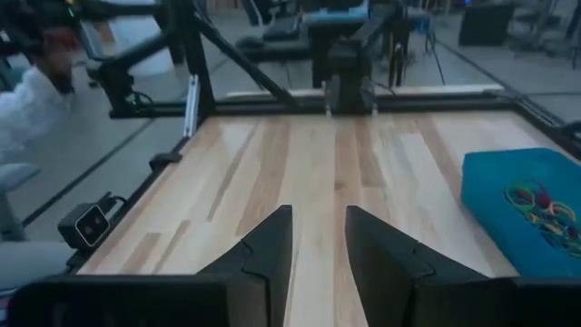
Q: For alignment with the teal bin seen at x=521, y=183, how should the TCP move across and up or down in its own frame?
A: 32.2 cm right, 11.5 cm down
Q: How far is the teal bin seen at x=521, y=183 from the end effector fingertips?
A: approx 44.8 cm
